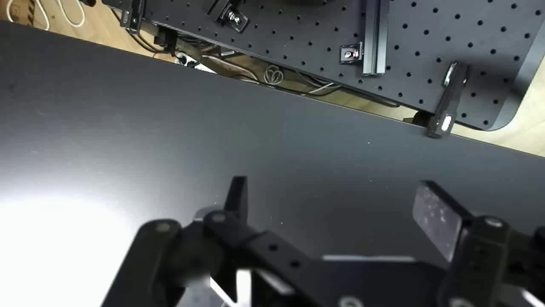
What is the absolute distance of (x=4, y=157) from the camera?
25.13 inches

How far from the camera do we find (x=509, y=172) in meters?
0.446

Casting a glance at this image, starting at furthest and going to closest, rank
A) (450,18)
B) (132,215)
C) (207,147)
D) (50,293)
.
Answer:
(50,293) → (132,215) → (207,147) → (450,18)

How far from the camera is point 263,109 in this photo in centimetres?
51.0

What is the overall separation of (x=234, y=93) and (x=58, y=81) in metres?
0.351

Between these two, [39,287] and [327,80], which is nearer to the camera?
[327,80]

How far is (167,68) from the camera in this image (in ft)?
1.770

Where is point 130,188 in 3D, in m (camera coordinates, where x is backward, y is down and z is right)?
(-0.580, 0.062, -0.266)

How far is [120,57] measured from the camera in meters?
0.558

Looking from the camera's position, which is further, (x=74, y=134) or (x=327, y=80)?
(x=74, y=134)

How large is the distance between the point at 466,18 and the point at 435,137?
6.59 inches

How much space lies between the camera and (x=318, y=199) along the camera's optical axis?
0.508m

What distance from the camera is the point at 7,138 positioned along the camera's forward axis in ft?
2.072

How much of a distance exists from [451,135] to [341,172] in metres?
0.167

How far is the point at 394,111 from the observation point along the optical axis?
52.1 cm

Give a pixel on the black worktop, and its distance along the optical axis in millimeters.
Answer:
(297, 141), 504 millimeters

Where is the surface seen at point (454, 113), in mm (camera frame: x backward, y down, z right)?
(-430, -58, 247)

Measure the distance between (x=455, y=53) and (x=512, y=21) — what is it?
0.077 metres
